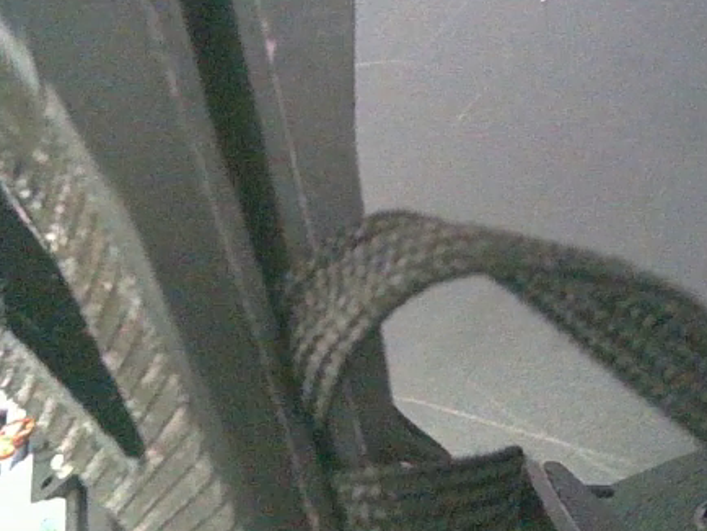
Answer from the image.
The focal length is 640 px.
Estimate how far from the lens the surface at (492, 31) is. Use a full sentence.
The z-distance from the camera to the surface at (492, 31) is 37.4 cm.
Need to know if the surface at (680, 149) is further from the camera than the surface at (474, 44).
no
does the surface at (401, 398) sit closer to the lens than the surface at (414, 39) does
yes
